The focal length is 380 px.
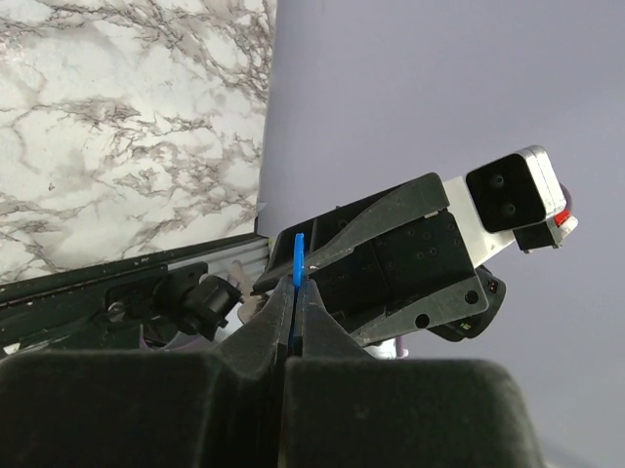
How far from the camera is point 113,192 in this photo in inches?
20.38

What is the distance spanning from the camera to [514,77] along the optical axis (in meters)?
0.60

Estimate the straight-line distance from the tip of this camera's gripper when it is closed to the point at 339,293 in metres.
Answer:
0.09

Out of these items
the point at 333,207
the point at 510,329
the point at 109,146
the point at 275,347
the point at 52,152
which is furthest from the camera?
the point at 333,207

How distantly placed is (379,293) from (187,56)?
0.52 m

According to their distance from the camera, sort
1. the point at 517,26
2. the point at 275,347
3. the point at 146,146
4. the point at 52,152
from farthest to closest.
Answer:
the point at 517,26 → the point at 146,146 → the point at 52,152 → the point at 275,347

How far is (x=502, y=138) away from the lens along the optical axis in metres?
0.63

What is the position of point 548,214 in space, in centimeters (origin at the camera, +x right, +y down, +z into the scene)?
(12.7, -1.3, 20.6)

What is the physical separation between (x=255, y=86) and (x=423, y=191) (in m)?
0.61

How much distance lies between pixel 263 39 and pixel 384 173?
1.117ft

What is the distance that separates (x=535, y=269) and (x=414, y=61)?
41.4 centimetres

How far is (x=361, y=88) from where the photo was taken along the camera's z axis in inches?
28.53

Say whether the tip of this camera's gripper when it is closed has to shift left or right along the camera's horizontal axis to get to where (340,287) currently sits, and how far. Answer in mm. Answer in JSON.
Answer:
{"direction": "right", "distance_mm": 22}

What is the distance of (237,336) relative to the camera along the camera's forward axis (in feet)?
0.29

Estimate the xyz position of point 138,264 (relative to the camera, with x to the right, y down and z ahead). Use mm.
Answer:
(-271, 40, 582)

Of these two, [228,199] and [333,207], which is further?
[333,207]

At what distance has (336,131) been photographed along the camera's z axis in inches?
30.03

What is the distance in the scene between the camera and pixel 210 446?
3.9 centimetres

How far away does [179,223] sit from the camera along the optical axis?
2.090 ft

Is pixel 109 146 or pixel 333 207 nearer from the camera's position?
pixel 109 146

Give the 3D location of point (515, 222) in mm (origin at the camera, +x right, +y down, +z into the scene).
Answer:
(116, -9, 221)

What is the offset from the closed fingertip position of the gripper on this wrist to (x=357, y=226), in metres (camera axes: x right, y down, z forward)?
(0.029, -0.025, 0.051)

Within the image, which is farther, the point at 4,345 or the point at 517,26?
the point at 517,26

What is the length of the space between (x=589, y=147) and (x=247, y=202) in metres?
0.60

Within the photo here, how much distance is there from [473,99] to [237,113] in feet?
1.35

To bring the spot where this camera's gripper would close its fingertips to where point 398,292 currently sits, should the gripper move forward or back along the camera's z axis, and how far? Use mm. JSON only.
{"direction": "forward", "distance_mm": 75}

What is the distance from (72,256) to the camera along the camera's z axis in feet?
1.60
